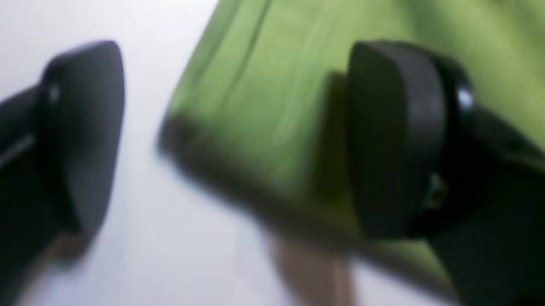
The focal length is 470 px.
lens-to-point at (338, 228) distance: 143mm
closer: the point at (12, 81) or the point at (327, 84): the point at (12, 81)
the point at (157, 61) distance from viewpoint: 129mm
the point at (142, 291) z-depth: 130mm
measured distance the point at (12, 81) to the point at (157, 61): 39mm
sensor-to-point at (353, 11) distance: 144mm
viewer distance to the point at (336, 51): 141mm
